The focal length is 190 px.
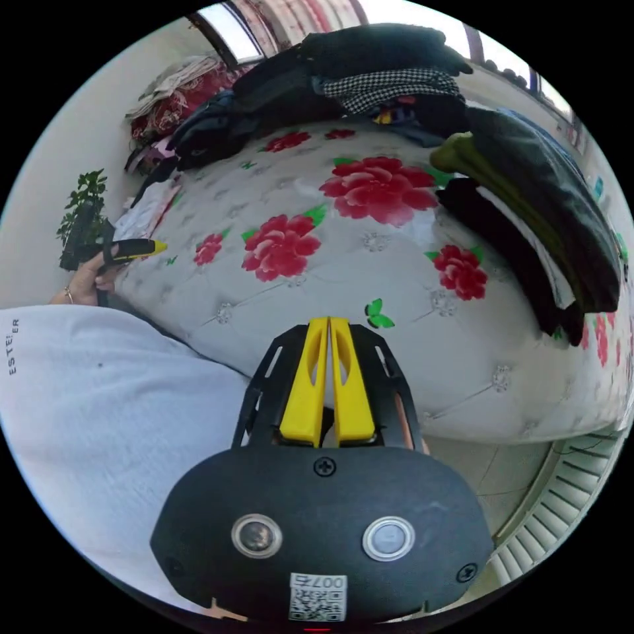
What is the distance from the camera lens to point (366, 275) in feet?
0.777

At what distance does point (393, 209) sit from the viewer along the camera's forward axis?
0.828ft

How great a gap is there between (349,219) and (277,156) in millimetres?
349

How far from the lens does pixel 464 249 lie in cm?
21.0

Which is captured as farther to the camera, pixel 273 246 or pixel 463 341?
pixel 273 246

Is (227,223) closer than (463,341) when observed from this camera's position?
No

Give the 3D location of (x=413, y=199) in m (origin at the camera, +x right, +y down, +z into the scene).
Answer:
(0.160, -0.207, 0.248)

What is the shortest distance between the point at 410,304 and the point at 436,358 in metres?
0.073

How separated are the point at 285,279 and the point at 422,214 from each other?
242 millimetres

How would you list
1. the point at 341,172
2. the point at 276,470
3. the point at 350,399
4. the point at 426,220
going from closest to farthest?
the point at 276,470, the point at 350,399, the point at 426,220, the point at 341,172

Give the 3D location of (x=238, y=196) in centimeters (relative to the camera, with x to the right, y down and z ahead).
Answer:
(-19.3, -30.3, 36.2)

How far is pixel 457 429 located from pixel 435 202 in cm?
34.5

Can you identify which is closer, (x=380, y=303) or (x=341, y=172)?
(x=380, y=303)

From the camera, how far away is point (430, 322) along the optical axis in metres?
0.201

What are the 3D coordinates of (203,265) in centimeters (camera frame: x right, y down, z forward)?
(-23.0, -11.5, 32.2)

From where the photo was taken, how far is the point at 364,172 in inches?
11.35

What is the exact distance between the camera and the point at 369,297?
8.96 inches

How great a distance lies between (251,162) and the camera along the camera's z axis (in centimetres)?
40.6

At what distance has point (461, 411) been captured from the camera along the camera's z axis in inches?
6.75

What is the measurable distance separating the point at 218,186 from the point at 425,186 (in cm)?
53.6

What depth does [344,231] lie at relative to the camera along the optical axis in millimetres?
263

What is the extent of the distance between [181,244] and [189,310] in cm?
22.0

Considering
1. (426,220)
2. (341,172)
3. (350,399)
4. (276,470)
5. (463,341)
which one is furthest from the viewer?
(341,172)
